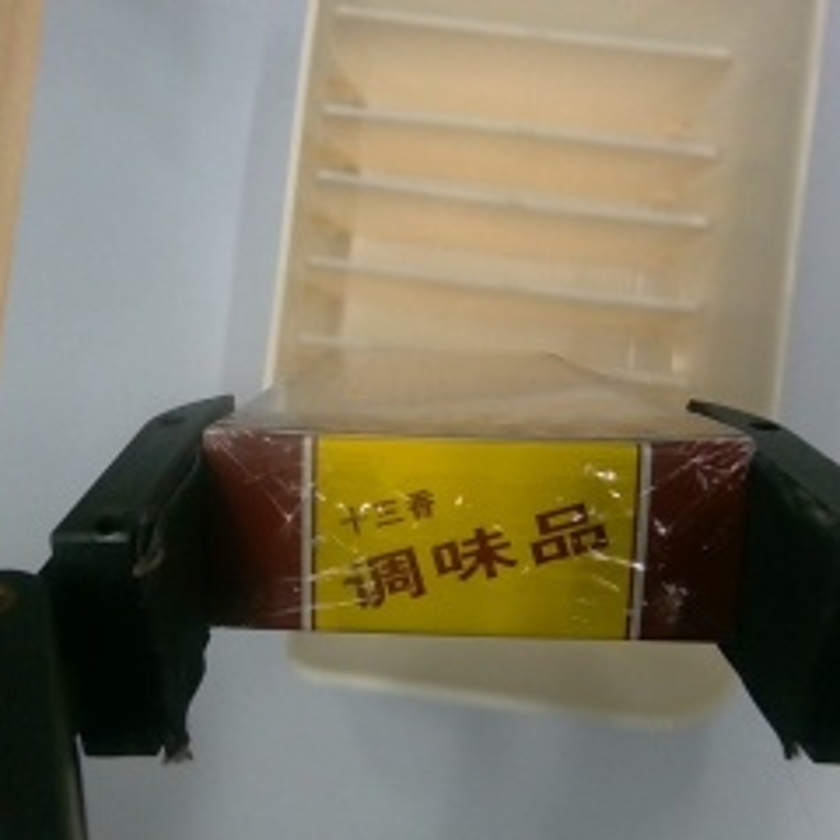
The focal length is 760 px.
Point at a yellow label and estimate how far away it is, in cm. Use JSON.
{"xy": [470, 533], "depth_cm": 8.2}
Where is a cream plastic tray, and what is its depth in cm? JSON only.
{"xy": [631, 155], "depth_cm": 24.5}
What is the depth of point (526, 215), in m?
0.269
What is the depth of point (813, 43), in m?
0.200
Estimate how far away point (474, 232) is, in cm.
27.5
